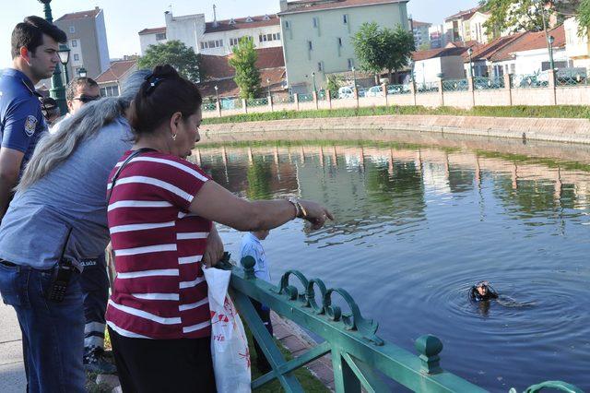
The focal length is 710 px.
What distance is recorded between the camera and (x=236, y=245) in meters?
15.8

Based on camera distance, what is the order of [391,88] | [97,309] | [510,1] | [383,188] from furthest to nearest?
[510,1] > [391,88] > [383,188] > [97,309]

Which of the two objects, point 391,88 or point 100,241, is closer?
point 100,241

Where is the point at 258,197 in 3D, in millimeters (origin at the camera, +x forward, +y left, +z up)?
(22453, 1148, -44)

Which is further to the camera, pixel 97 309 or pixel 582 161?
pixel 582 161

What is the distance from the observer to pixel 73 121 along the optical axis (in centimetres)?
312

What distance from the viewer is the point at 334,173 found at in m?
26.2

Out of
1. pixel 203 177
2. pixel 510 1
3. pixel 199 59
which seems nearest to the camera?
pixel 203 177

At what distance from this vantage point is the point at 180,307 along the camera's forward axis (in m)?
2.51

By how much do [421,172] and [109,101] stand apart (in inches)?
836

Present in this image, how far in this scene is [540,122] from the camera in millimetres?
28828

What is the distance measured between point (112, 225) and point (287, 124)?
5026 centimetres

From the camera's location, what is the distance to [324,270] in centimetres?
1258

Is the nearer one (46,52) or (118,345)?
(118,345)

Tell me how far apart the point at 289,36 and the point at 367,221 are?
182ft

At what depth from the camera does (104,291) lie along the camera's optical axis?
4711mm

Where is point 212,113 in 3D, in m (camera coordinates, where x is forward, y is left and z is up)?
(61.84, 7.17, 7.25)

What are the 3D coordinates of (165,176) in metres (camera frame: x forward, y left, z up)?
(2.39, 0.43, 0.07)

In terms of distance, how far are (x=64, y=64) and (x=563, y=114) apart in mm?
21036

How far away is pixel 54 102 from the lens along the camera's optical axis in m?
7.63

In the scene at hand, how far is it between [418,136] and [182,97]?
34.2 meters

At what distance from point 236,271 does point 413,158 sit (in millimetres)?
25053

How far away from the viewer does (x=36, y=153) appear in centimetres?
309
